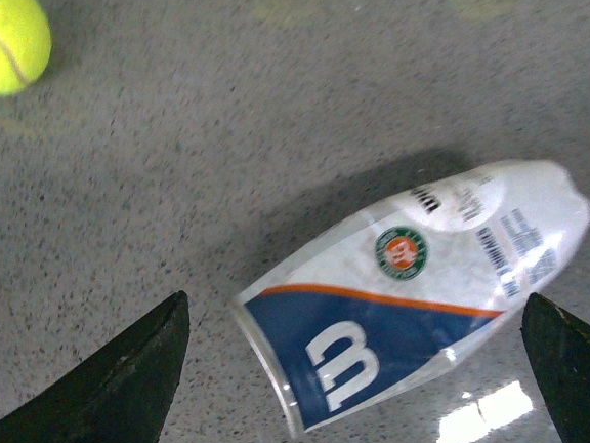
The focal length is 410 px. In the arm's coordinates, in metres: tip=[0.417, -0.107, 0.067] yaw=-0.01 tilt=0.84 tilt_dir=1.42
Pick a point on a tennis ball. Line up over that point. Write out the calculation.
Tennis ball: at (18, 26)
Where the gripper would land: (299, 331)
Error right in the image ≈ -0.148 m
Error up in the image ≈ 0.145 m
Image right, in the arm's axes = (cos(yaw), sin(yaw)) = (cos(-0.01), sin(-0.01)) = (1.000, -0.010)
Image up, in the arm's axes = (-sin(yaw), cos(yaw)) = (0.010, 1.000)
Move = error right × image right + error up × image up = -0.148 × (1.000, -0.010) + 0.145 × (0.010, 1.000) = (-0.147, 0.146) m
Target = tip + move = (0.417, -0.107) + (-0.147, 0.146) = (0.270, 0.039) m
Distance to move = √((-0.147)² + 0.146²) = 0.207 m
Lined up before the move (within 0.02 m)? 0.207 ≥ 0.02, so no
